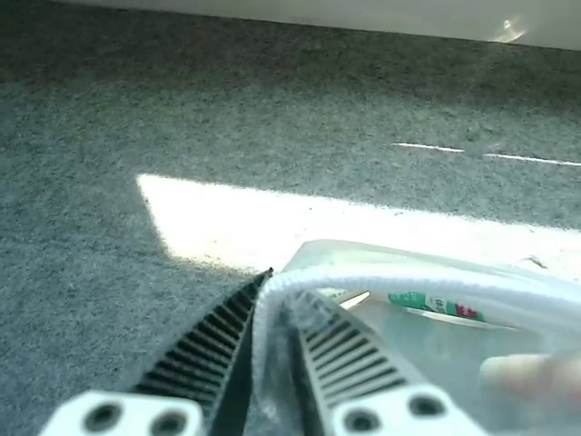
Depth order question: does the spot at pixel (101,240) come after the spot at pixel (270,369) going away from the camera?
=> Yes.
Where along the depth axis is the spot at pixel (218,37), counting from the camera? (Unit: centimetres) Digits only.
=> 37.4
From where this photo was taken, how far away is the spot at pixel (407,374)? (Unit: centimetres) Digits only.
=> 8.5
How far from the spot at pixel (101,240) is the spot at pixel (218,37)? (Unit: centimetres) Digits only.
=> 21.4
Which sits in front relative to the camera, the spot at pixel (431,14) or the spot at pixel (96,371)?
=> spot at pixel (96,371)
